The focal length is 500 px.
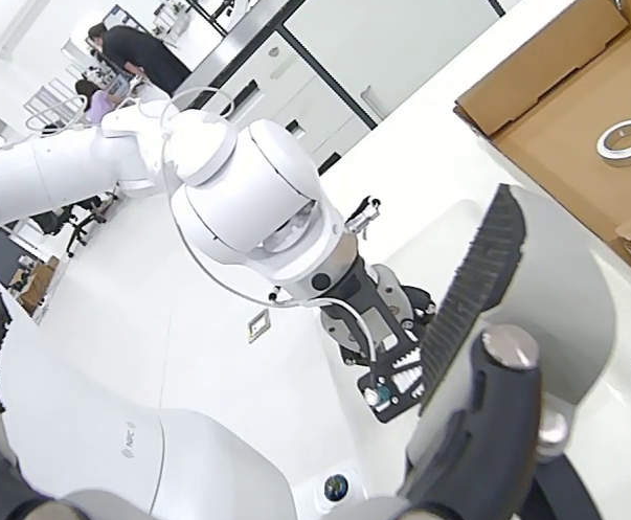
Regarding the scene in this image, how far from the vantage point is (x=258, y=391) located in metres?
1.860

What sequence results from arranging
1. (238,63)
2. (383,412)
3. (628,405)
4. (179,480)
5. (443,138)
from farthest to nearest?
(238,63) → (443,138) → (179,480) → (628,405) → (383,412)

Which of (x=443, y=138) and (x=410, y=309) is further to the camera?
(x=443, y=138)

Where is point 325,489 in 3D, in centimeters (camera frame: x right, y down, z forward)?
(0.7, 40.5, 93.2)

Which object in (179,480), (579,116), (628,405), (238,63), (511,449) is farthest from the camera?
(238,63)

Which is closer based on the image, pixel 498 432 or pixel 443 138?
pixel 498 432

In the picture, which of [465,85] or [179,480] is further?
[465,85]

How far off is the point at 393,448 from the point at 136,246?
399.1 cm

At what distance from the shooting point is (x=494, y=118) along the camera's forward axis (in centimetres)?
64.7

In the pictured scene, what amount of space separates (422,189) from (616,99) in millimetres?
248

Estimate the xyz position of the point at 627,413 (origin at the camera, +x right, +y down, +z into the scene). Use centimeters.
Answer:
(21.8, 10.9, 38.9)

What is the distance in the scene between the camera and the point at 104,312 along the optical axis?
3.685m

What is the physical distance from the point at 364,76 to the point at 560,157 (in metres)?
0.615

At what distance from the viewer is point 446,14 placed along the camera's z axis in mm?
1054

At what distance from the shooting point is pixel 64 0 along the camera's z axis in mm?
5104

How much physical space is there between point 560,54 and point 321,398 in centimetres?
121.7

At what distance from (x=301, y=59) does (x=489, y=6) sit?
1.380 feet

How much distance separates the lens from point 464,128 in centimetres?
72.0

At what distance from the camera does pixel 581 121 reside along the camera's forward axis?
577mm

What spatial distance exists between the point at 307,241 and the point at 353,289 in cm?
5.3

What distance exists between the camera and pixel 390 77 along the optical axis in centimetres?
110.1

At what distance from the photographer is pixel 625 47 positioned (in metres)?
0.597

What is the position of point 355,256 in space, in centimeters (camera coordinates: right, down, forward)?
(2.5, -0.1, 40.4)
